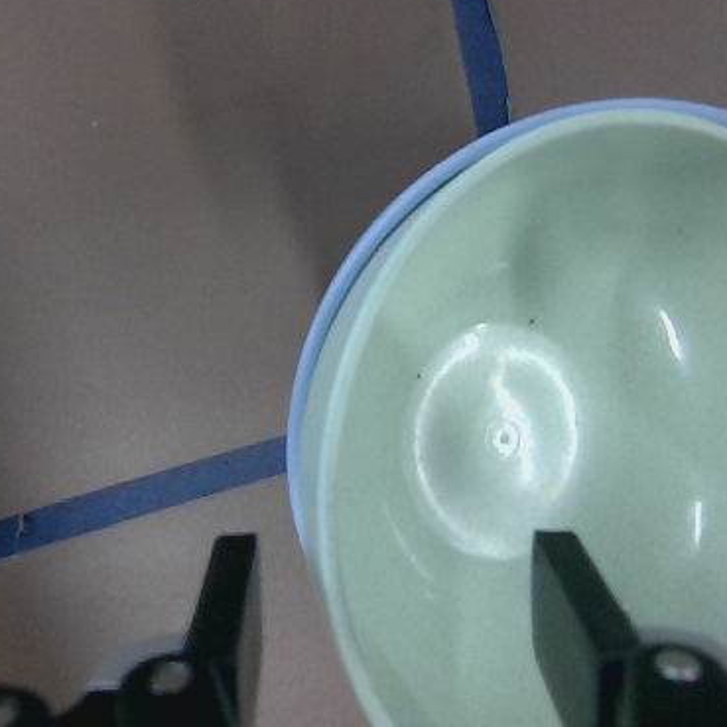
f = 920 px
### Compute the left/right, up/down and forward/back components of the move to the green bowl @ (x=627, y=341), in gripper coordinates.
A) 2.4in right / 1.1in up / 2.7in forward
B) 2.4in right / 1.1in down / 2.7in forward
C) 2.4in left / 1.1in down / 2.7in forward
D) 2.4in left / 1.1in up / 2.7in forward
A)

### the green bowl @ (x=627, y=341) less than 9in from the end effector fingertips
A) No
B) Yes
B)

